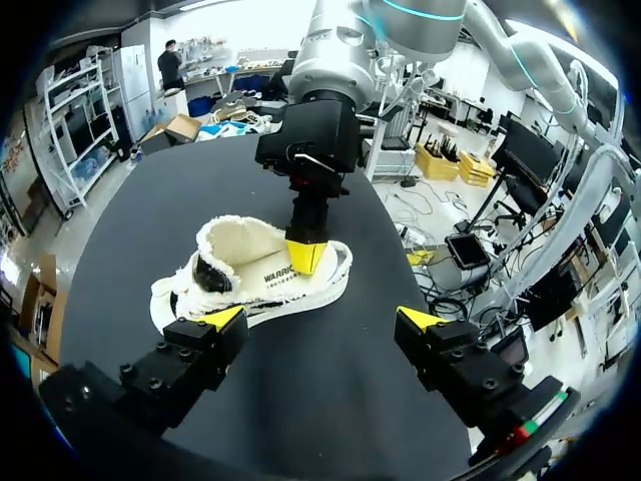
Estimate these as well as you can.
From this vantage point, how far off is pixel column 329, row 65 in centimeters? Roughly is fine. Number only.
16
From this vantage point, how far off is pixel column 477, row 229 in centimeters? Roughly is fine. Number only.
148
distance from camera to pixel column 306, row 354 in centimeters? Roughly is fine. Number only.
21
Need depth of pixel column 170, row 107 from the camera. [centimeters] Roughly is fine. Number only.
222
